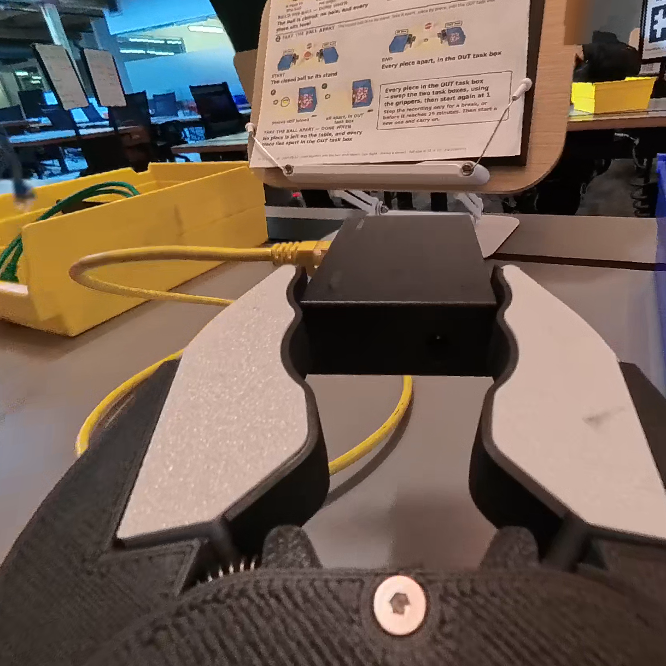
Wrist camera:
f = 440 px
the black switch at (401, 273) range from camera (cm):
12.5
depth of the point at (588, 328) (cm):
9.2
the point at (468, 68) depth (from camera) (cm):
36.9
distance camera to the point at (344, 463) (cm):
23.0
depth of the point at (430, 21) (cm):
38.5
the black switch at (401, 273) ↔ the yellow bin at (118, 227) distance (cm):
37.3
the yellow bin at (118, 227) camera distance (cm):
42.6
